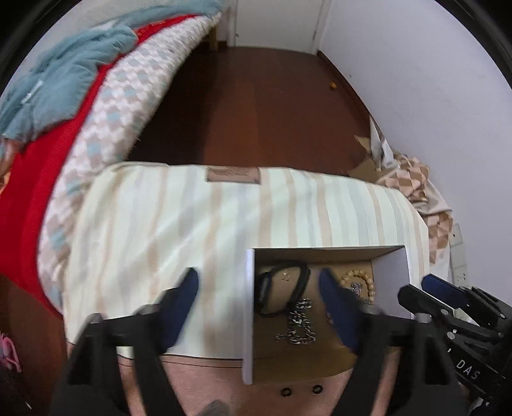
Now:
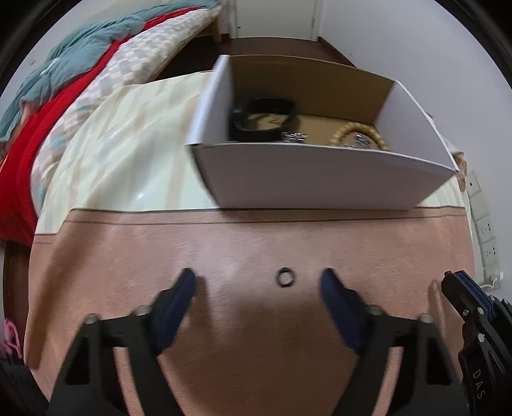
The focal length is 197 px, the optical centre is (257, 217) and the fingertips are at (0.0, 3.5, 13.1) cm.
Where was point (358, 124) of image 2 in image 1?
[357, 271]
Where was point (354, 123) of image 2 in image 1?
[353, 271]
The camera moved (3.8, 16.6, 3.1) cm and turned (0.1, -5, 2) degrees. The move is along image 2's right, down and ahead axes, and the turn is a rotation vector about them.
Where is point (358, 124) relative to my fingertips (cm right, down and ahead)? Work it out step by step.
In image 1: (357, 271)
Lens distortion: too large to triangulate
Depth by eye ≈ 17.9 cm
Right of the camera ≈ 11.3 cm
Down from the camera ≈ -10.3 cm
Offset = (right, down, depth) − fingertips = (11.3, -10.3, 17.9) − (0.0, 3.5, 13.1) = (11.3, -13.8, 4.8) cm
If I closed now, would that point be between the fingertips? no
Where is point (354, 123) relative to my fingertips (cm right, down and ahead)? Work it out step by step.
In image 1: (353, 271)
Lens distortion: too large to triangulate
Depth by eye ≈ 17.9 cm
Right of the camera ≈ 10.6 cm
Down from the camera ≈ -10.3 cm
Offset = (right, down, depth) − fingertips = (10.6, -10.3, 17.9) − (0.0, 3.5, 13.1) = (10.6, -13.8, 4.8) cm
If I closed now, would that point be between the fingertips? no
